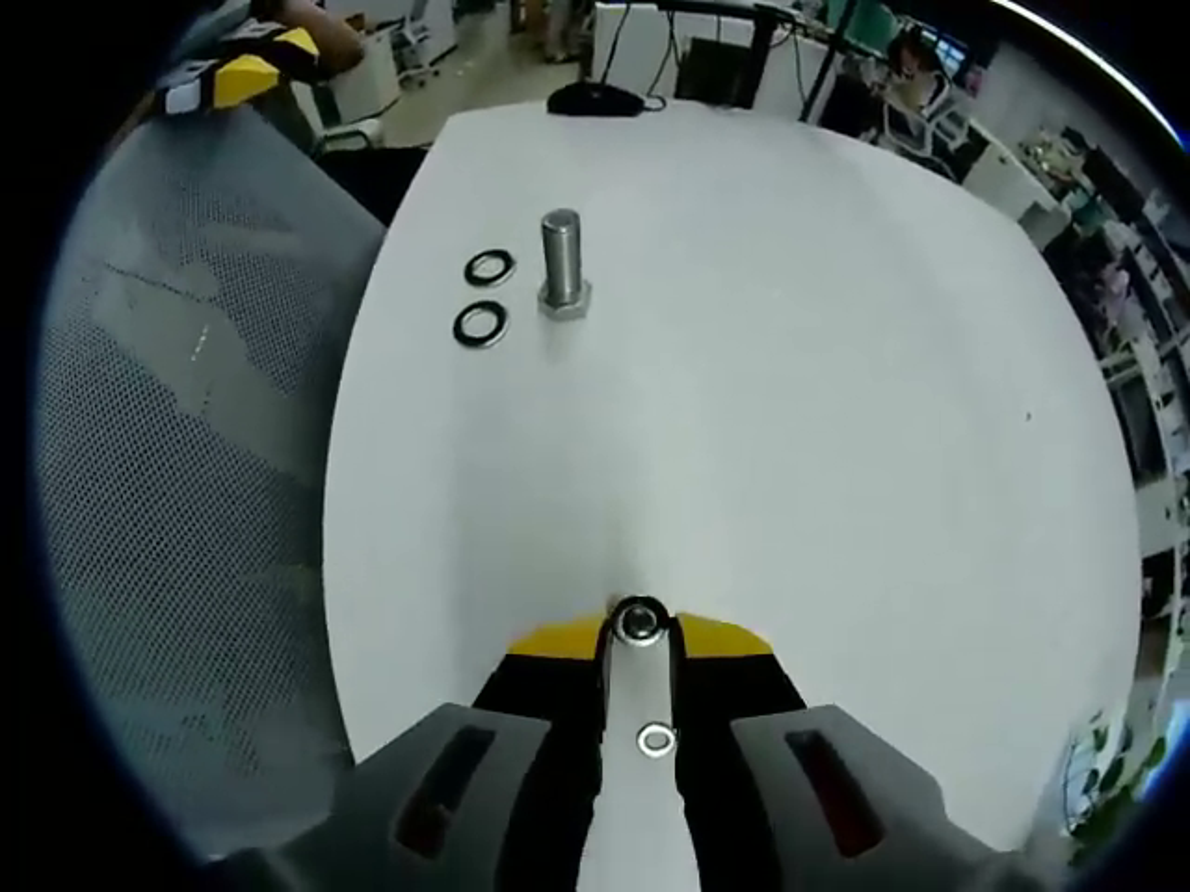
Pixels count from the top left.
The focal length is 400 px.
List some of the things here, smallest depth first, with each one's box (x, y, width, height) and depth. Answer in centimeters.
- small silver washer: [614, 604, 50, 43], 12.1 cm
- small silver washer: [636, 721, 41, 37], 15.6 cm

